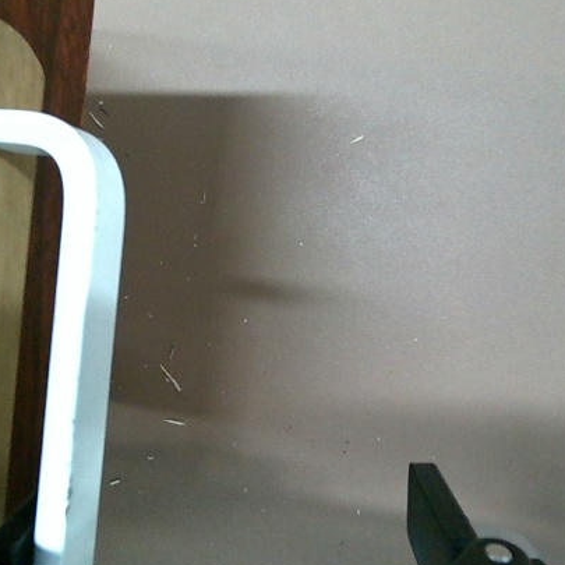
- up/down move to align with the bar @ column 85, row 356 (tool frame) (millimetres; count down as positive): -52
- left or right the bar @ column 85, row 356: left
